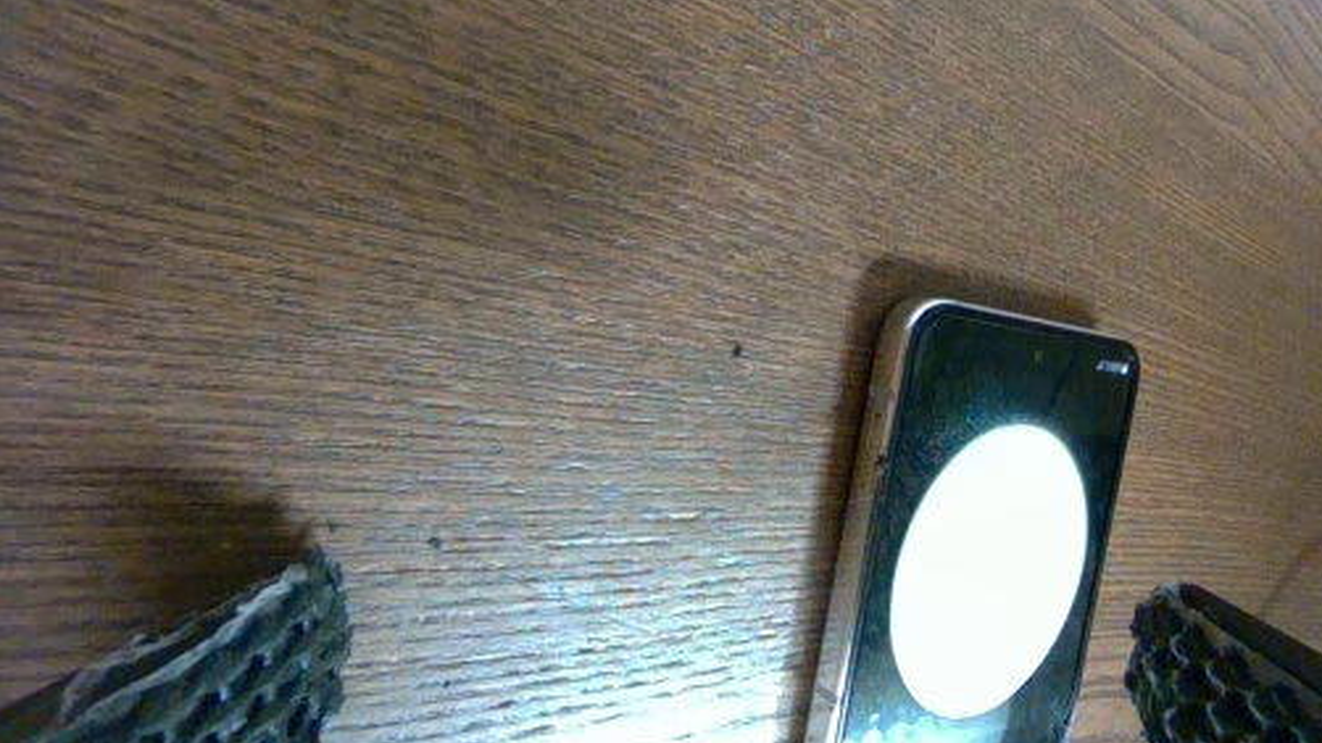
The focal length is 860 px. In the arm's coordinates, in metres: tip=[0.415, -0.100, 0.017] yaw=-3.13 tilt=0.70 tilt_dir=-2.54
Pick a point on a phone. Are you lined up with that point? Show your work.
Phone: at (1002, 388)
Going straight down, the gripper lands at: (619, 541)
Error right in the picture ≈ 0.071 m
Error up in the picture ≈ 0.016 m
Picture right, in the arm's axes = (cos(yaw), sin(yaw)) = (cos(-3.13), sin(-3.13)) = (-1.000, -0.012)
Picture up, in the arm's axes = (-sin(yaw), cos(yaw)) = (0.012, -1.000)
Move = error right × picture right + error up × picture up = 0.071 × (-1.000, -0.012) + 0.016 × (0.012, -1.000) = (-0.071, -0.017) m
New position = tip + move = (0.415, -0.100) + (-0.071, -0.017) = (0.344, -0.117) m
Length of the move = √((-0.071)² + (-0.017)²) = 0.073 m
Lined up (within 0.02 m)? 0.073 ≥ 0.02, so no
